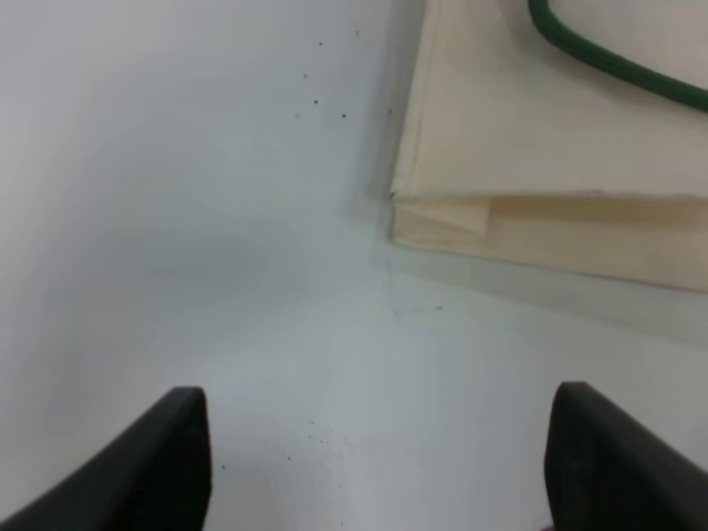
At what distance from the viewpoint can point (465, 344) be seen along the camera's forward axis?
1.253 ft

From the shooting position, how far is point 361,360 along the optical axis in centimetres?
37.5

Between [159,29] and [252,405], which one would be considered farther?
[159,29]

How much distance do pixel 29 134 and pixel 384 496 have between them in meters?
0.330

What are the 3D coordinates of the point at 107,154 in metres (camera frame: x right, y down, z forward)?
(-0.162, -0.071, 0.449)

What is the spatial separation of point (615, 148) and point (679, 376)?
141 mm

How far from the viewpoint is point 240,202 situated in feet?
1.413

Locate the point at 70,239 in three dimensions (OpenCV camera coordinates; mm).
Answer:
(-172, -13, 413)

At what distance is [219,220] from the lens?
0.423 m

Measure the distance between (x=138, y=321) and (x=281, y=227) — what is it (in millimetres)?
102

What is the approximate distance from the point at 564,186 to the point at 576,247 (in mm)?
40

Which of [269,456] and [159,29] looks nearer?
[269,456]

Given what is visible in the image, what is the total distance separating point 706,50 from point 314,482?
376 millimetres

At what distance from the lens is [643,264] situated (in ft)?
1.346

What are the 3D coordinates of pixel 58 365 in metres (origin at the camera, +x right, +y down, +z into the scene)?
(-0.160, 0.057, 0.369)

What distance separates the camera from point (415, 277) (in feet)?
1.326

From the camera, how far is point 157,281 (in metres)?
0.399

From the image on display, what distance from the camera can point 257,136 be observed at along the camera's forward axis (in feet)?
1.511

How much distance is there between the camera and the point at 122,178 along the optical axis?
0.439m

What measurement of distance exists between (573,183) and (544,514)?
0.611 ft

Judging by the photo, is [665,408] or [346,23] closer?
[665,408]
